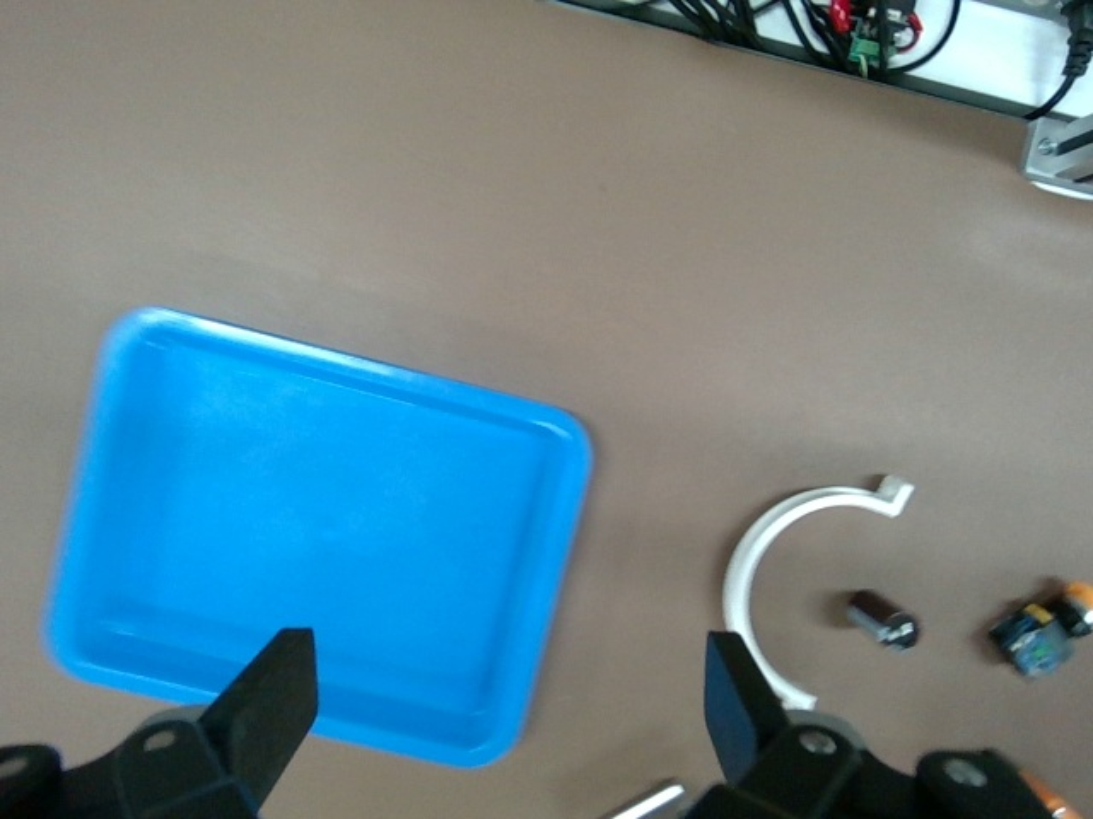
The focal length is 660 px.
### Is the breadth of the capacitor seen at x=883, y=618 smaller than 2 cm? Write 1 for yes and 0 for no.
0

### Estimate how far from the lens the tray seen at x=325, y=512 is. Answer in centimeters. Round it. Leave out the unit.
48

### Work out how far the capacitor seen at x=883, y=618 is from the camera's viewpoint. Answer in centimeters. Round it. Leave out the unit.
46

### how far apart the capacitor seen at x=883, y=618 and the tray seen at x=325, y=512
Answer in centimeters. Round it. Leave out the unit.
40

